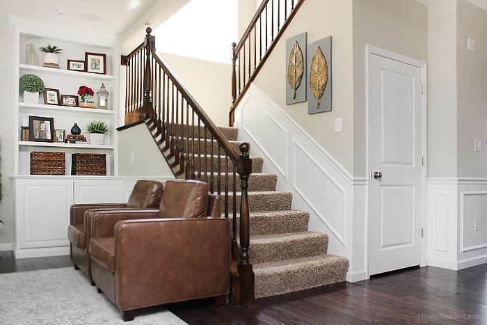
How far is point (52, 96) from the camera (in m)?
5.047
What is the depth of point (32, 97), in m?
4.855
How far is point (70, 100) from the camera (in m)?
5.168
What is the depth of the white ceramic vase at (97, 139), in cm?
520.7
